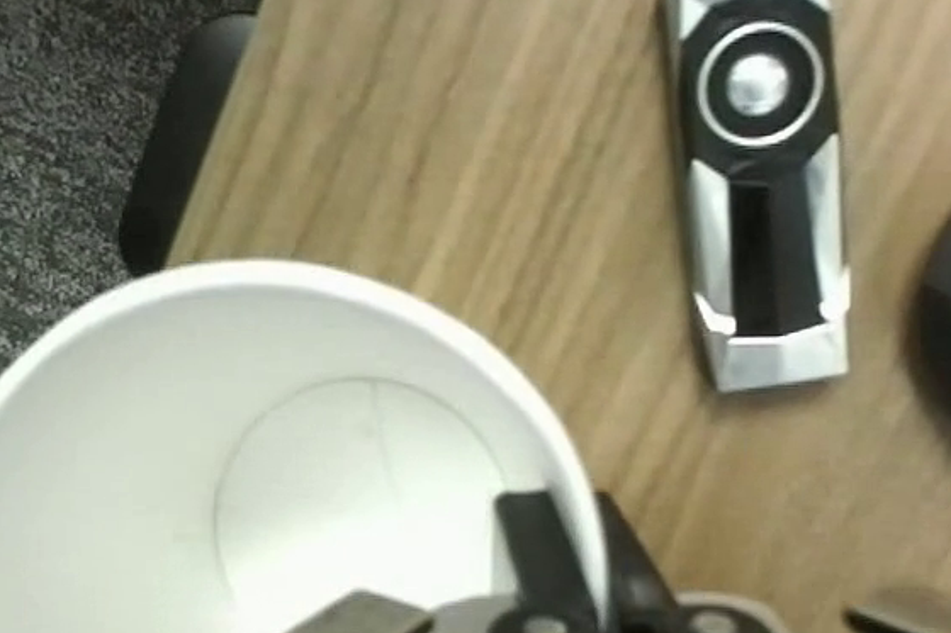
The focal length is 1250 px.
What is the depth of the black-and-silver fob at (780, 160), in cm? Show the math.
Actual size ≈ 2.8 cm
Endpoints: (682, 170), (839, 155)
Size in the image = √((839 - 682)² + (170 - 155)²) = 158 px
Distance from the camera = focal length × actual size / size in the image = 1250 × 2.8 / 158 = 22.2 cm
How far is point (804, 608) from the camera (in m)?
0.275
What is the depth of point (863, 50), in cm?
23.8
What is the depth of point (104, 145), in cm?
96.9
